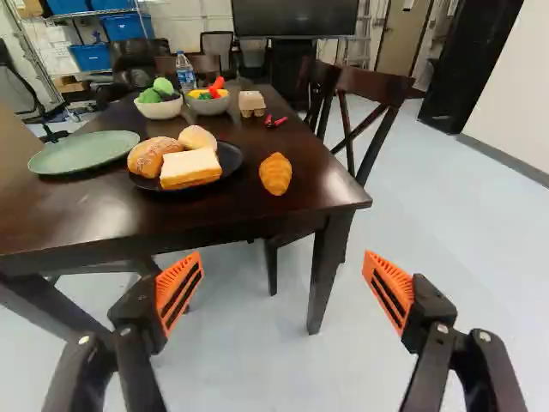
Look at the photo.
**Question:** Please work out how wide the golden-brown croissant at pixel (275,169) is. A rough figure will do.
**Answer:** About 8cm.

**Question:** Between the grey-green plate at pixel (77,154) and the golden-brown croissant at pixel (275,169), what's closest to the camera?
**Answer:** Closer: the golden-brown croissant

